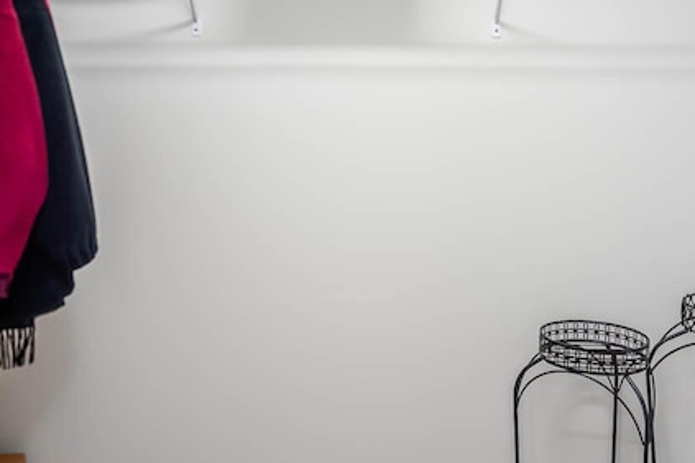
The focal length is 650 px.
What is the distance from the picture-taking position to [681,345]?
6.41ft

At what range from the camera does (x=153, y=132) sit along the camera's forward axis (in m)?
1.94

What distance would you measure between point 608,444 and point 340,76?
4.53 feet

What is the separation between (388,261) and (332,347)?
1.02ft

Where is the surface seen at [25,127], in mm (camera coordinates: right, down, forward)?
(-597, -192, 1207)

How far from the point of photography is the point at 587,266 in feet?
6.40

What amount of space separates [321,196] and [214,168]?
1.08 ft

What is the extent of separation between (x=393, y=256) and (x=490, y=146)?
44cm

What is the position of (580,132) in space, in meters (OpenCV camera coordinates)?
(0.70, -0.29, 1.95)

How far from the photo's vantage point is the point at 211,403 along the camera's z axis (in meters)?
1.94

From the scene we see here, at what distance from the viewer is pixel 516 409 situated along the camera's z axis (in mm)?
1849

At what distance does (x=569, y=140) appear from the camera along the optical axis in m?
1.95

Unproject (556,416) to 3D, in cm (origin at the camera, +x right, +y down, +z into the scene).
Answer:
(64, 57, 195)

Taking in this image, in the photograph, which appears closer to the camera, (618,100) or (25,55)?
(25,55)

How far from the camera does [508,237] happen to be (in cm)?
195

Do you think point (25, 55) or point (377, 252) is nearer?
point (25, 55)

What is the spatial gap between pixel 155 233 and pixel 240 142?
1.23 ft

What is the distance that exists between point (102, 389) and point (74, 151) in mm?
915

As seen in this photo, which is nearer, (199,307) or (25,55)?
(25,55)

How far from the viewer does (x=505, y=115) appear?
6.41ft

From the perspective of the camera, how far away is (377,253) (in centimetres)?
195
